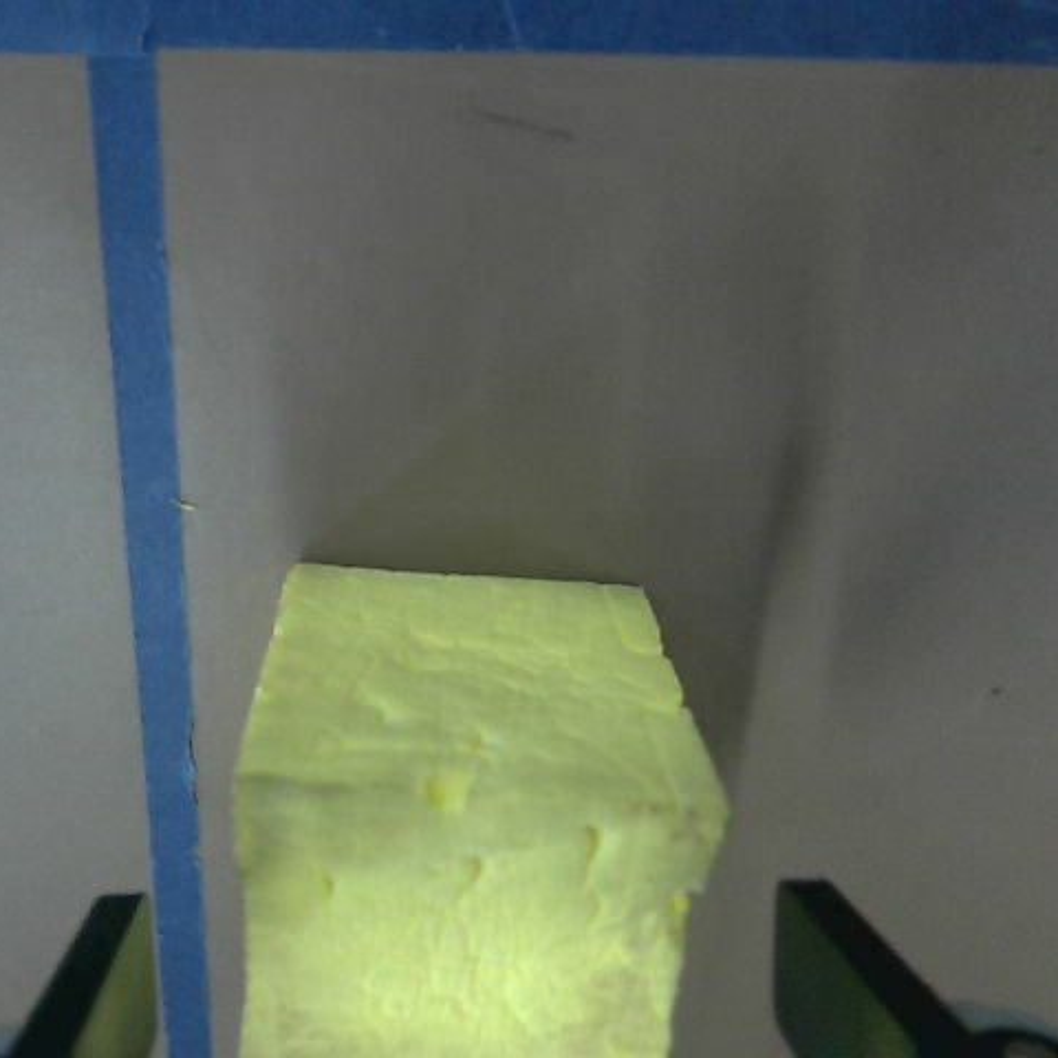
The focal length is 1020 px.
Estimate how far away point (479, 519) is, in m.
0.17
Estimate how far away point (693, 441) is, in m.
0.17
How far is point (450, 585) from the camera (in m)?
0.17
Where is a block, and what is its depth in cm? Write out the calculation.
Location: (472, 836)
Opposite edges: (234, 811), (728, 811)
Apparent size = 728 − 234 = 494 px
Real size ≈ 6.1 cm
Distance = focal length × real size / apparent size = 1020 × 6.1 / 494 = 12.6 cm
